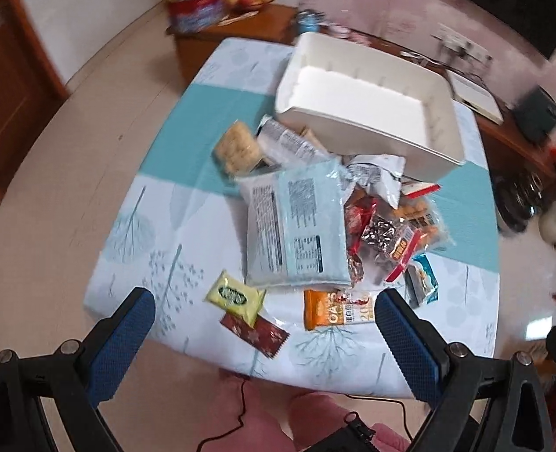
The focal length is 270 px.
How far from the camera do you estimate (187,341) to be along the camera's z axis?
0.302 metres

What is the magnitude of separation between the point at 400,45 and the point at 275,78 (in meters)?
1.119

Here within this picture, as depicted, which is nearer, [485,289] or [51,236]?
[485,289]

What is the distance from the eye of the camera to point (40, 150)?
1136 mm

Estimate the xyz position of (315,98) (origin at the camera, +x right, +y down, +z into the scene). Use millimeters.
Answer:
(72, -237, 463)

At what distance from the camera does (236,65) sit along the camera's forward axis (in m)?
0.493

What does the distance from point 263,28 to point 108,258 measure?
0.994 meters

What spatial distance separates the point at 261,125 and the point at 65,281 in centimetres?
112.5

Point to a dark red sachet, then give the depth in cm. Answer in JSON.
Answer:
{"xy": [255, 330], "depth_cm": 30.7}

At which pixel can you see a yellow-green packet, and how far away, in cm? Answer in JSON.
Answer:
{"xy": [235, 298], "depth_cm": 31.1}

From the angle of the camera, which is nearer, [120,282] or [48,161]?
[120,282]

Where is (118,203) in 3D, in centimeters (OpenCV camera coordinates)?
(-70.9, -9.5, 105.2)

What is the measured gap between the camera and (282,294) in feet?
1.094

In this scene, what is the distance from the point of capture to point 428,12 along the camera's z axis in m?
0.847

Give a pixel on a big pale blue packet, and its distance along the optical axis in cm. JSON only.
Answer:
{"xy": [294, 225], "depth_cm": 30.8}

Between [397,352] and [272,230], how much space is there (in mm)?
230

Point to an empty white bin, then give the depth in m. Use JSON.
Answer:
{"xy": [373, 139], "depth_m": 0.353}

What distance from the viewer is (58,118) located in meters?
1.230

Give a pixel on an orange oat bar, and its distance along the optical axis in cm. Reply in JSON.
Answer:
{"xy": [334, 311], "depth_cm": 31.2}

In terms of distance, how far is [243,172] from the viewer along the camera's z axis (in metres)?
0.364

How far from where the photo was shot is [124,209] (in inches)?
14.17

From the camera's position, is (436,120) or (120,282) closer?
(120,282)
